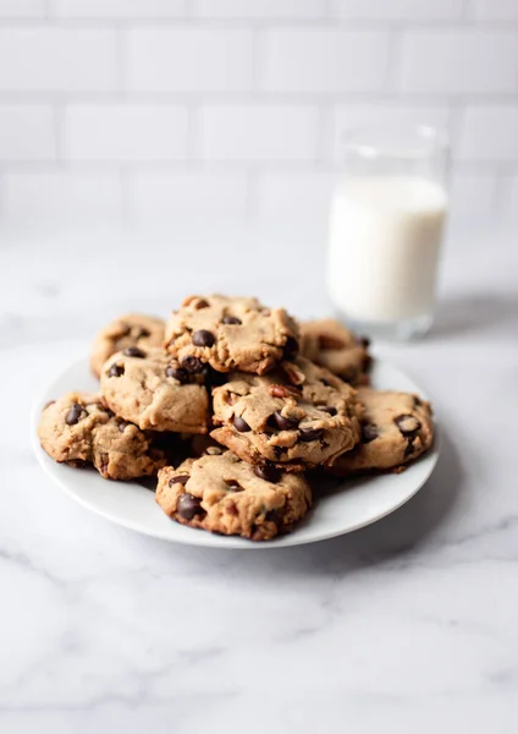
camera range to the chocolate chip cookie at (232, 497) = 60.0cm
camera range to the stack of cookies = 63.2cm
camera range to the white ceramic plate = 60.8cm
